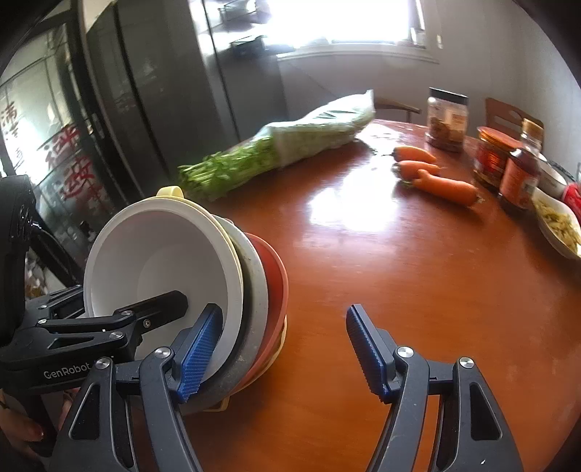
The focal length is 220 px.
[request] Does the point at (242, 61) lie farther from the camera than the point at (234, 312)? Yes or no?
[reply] Yes.
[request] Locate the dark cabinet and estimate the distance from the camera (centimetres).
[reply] (144, 90), 69.4 cm
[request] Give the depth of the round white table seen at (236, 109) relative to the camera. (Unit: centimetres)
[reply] The camera can't see the round white table from here.
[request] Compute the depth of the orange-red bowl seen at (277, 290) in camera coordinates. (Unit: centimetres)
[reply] 12.4 cm.
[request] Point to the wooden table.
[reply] (381, 275)
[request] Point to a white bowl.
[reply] (156, 261)
